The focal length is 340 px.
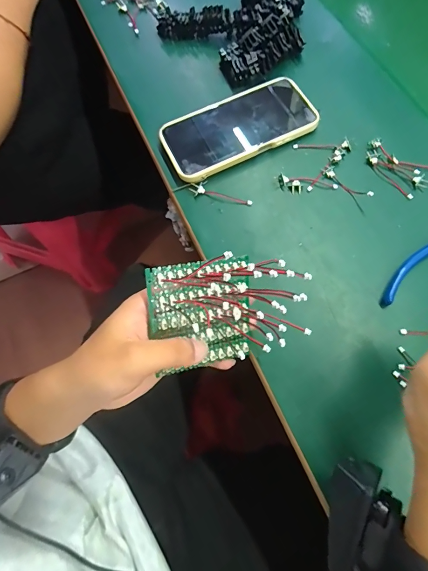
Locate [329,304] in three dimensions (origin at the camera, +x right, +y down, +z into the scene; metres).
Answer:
(0.108, 0.017, 0.319)

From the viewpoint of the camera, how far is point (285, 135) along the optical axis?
366mm

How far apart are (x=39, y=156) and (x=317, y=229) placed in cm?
46.7

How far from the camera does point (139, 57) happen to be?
43.9 centimetres

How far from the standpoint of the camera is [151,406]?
0.45 m

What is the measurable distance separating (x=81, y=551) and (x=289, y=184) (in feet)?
1.33

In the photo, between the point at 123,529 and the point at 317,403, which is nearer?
the point at 317,403

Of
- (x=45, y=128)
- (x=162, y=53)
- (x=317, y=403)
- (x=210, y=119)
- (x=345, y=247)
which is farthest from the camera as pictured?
(x=45, y=128)

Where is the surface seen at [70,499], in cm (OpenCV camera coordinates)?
(-14.7, 21.8, 37.4)

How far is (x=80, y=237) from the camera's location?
1.09 meters

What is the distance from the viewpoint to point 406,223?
34.1cm

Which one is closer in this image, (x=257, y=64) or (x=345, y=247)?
(x=345, y=247)

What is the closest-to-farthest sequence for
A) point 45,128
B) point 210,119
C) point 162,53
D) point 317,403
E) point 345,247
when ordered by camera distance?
1. point 317,403
2. point 345,247
3. point 210,119
4. point 162,53
5. point 45,128

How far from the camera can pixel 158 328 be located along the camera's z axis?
0.865 feet

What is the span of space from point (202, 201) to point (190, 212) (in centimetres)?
1.7

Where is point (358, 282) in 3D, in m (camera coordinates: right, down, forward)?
(0.139, -0.004, 0.326)

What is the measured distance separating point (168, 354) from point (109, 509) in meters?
0.23

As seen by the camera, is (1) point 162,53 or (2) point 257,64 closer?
(2) point 257,64

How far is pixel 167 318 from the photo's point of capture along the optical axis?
265mm

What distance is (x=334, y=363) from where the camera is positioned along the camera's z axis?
0.31 meters

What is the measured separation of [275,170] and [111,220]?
0.82 meters

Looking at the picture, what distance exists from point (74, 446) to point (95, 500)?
62 millimetres

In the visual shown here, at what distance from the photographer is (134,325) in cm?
26.1
